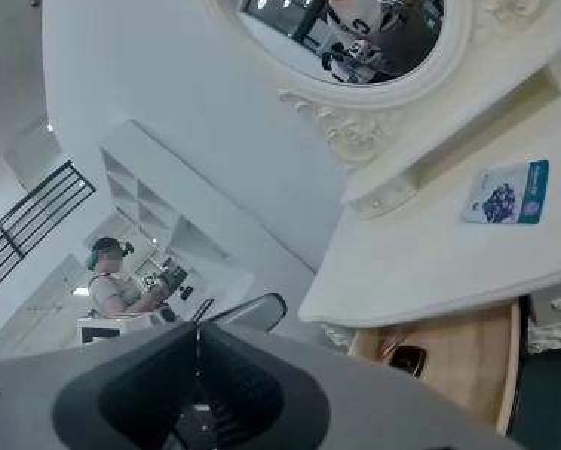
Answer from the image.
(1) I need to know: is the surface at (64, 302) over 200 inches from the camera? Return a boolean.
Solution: false
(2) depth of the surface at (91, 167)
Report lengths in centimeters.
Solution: 200.1 centimeters
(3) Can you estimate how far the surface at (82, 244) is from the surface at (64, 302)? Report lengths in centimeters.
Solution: 161.5 centimeters
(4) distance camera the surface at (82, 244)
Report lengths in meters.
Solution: 2.208 meters
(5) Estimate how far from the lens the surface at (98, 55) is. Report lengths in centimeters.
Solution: 71.8 centimeters
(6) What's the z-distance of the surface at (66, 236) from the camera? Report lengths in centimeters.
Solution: 210.3 centimeters
